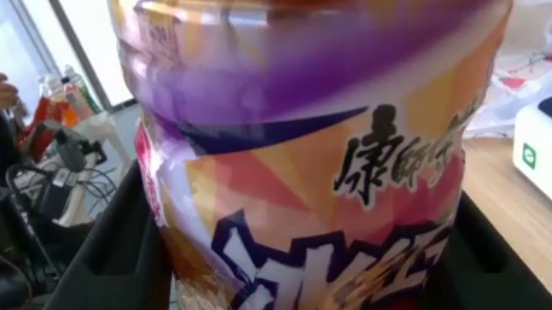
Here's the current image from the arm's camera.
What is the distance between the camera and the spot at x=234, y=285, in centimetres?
8 centimetres

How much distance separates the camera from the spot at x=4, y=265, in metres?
0.48 metres

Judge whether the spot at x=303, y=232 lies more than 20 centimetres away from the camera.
no

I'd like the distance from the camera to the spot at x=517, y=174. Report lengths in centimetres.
40 centimetres

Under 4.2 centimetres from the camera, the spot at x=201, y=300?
no

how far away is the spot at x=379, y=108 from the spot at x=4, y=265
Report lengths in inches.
21 inches

